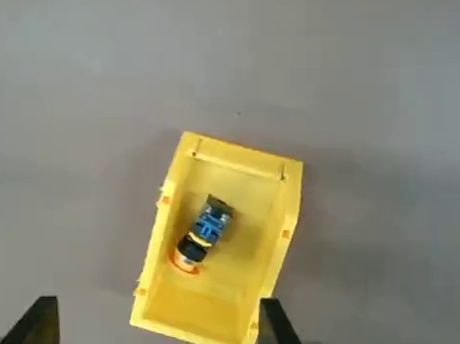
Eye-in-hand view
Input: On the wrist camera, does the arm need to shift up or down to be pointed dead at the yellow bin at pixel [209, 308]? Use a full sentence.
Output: Judging by the wrist camera, the tool tip reaches alignment with the yellow bin at pixel [209, 308] by moving down.
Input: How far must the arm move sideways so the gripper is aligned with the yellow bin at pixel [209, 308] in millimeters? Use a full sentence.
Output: The TCP must translate sideways to align with the yellow bin at pixel [209, 308], by 33 mm to the right.
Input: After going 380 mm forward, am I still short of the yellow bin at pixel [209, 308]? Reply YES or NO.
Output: NO.
